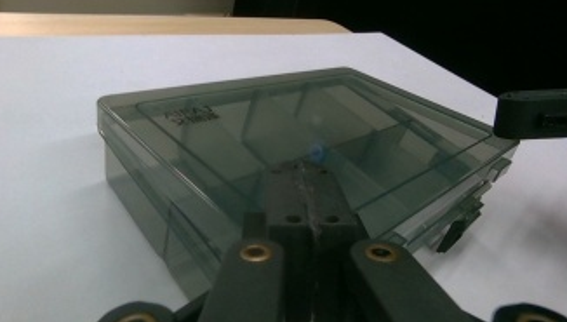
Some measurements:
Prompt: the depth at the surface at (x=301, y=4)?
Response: around 53.3 in

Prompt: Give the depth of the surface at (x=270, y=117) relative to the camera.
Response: around 9.2 in

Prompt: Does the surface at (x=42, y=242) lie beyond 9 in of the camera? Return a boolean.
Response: false

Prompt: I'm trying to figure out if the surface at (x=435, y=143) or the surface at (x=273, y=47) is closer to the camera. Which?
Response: the surface at (x=435, y=143)

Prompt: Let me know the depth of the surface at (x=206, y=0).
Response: around 66.4 in

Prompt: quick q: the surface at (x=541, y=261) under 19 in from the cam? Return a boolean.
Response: true

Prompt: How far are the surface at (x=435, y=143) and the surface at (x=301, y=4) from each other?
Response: around 48.2 in

